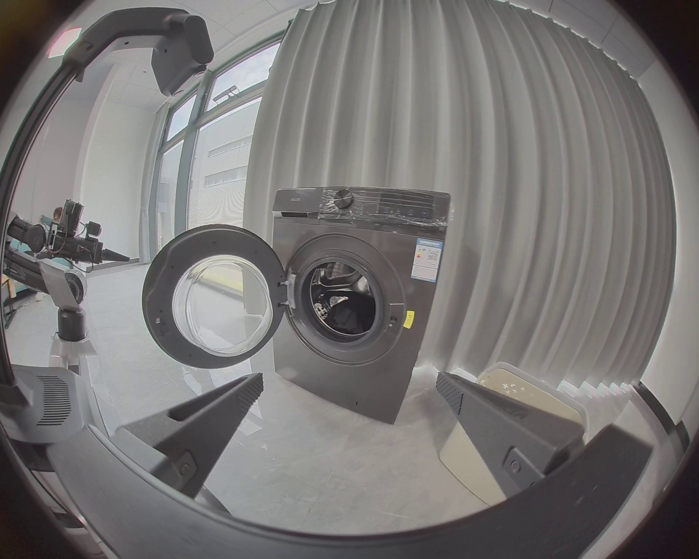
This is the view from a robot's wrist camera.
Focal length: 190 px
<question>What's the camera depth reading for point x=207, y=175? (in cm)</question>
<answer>I'd say 165.7 cm.</answer>
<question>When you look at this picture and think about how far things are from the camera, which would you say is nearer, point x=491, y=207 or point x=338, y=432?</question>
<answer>Going with point x=338, y=432.</answer>
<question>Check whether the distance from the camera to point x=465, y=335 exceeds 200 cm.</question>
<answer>No.</answer>
